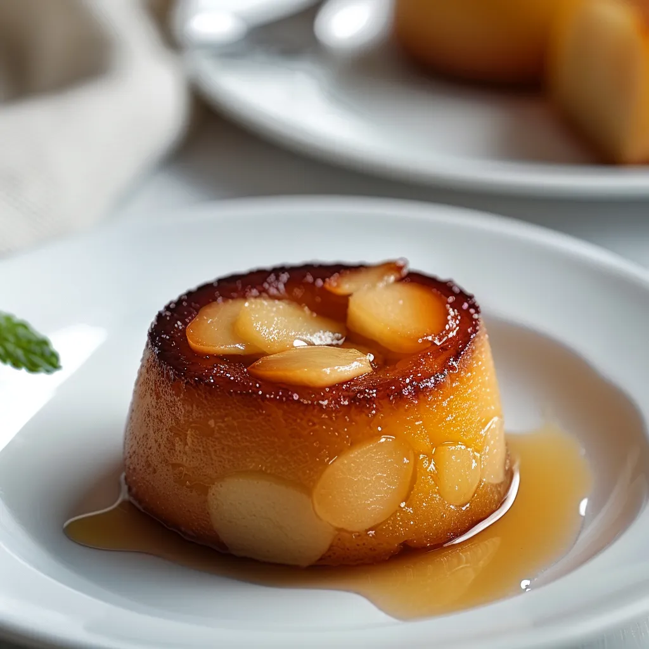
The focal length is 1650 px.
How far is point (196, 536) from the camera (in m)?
0.317
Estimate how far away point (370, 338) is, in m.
0.321
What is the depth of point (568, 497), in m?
0.328
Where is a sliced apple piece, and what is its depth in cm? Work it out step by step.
Location: (268, 520)
Opposite edges: (208, 492), (327, 547)
Span in pixels = √((327 - 208)² + (547 - 492)²) = 131 px
True span ≈ 2.5 cm
Depth = focal length × true span / span in pixels = 1650 × 2.5 / 131 = 31.5 cm
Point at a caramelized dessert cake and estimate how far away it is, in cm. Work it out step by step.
Location: (319, 414)
Opposite edges: (127, 423), (501, 412)
Span in pixels = √((501 - 127)² + (423 - 412)²) = 374 px
True span ≈ 7.1 cm
Depth = focal length × true span / span in pixels = 1650 × 7.1 / 374 = 31.3 cm
